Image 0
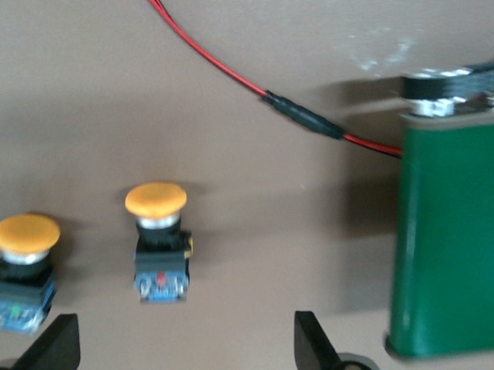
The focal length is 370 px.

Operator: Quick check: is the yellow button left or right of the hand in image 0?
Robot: Left
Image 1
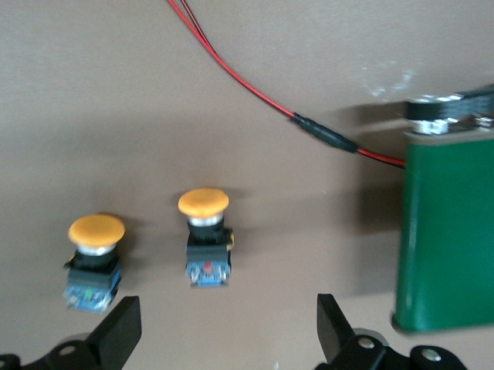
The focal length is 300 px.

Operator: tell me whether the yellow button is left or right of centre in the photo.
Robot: Left
